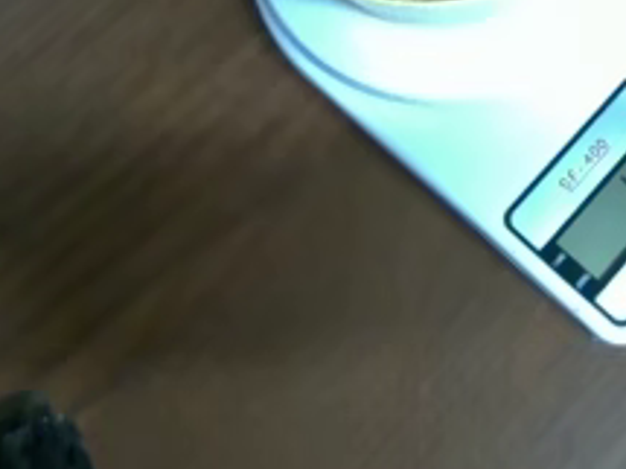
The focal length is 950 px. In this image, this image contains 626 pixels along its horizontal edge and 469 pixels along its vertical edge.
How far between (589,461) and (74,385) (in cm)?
17.6

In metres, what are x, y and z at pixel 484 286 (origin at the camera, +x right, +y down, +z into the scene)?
(0.060, 0.018, 0.330)

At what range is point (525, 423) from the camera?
12.51 inches

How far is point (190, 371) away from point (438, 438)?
0.287 ft

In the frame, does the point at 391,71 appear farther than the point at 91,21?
No

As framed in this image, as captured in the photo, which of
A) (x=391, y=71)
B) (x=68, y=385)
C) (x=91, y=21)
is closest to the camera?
(x=391, y=71)

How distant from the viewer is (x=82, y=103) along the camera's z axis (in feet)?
1.239

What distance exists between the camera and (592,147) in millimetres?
311

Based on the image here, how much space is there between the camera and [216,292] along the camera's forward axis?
35.1 centimetres

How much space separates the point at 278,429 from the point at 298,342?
0.095ft

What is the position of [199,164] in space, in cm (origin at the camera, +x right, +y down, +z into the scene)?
(-3.9, -2.6, 36.3)

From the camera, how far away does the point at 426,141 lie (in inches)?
12.67

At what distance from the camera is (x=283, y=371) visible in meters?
0.340

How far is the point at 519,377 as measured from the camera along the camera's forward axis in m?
0.321

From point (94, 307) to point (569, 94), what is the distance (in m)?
0.181

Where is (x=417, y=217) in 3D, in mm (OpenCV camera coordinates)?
(38, -6, 341)

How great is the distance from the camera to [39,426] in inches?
3.87

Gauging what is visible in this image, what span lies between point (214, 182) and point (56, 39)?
87mm

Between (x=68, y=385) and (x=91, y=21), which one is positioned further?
(x=91, y=21)

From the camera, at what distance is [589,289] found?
1.003 feet

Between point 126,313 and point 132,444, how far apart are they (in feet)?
0.144

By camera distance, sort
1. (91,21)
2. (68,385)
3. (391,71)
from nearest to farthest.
(391,71)
(68,385)
(91,21)
